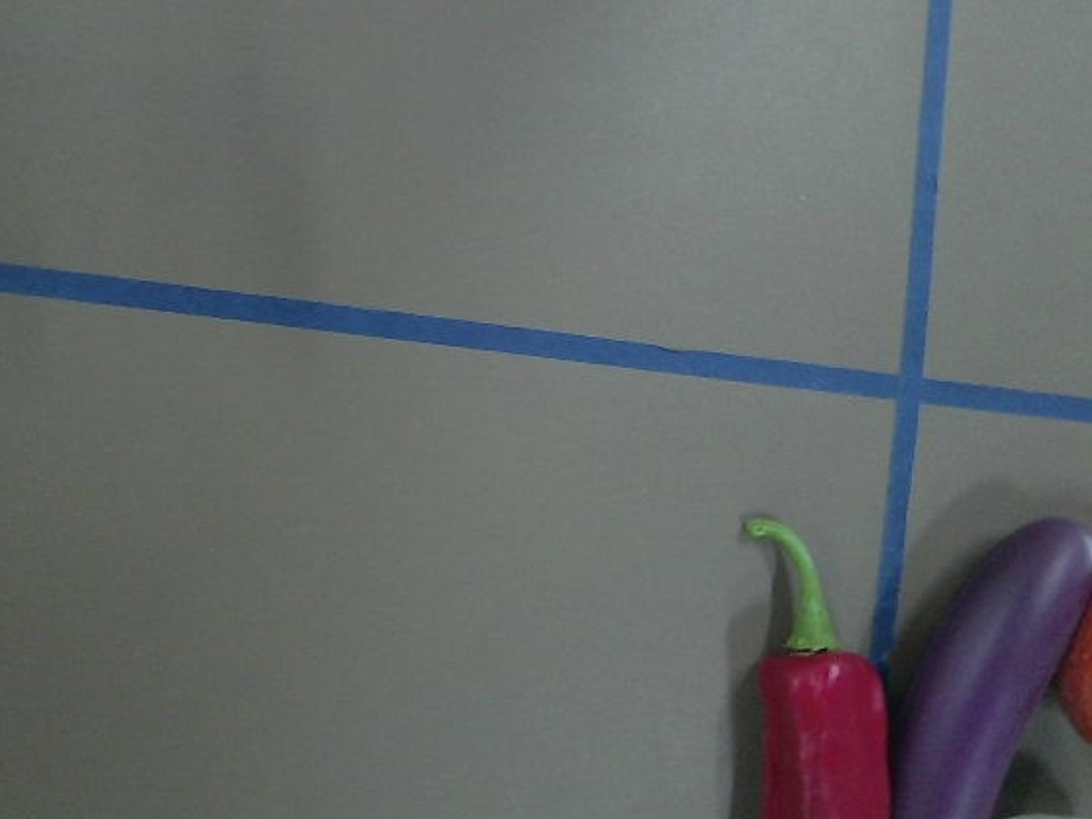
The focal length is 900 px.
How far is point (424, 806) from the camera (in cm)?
32.5
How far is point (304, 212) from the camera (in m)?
0.322
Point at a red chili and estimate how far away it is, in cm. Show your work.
Position in the image: (827, 754)
Endpoints: (759, 682), (879, 678)
Apparent span = √((879 − 759)² + (682 − 678)²) = 120 px
Actual span ≈ 4.2 cm
Depth = focal length × actual span ÷ apparent span = 900 × 4.2 ÷ 120 = 31.5 cm
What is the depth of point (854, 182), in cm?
35.1
